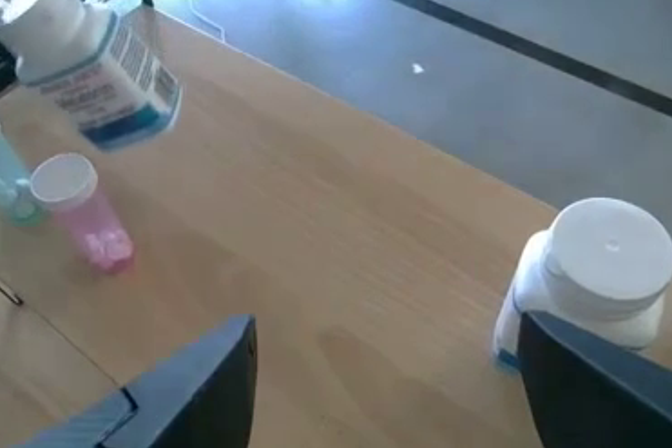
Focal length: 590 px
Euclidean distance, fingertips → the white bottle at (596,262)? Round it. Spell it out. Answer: Ten centimetres.
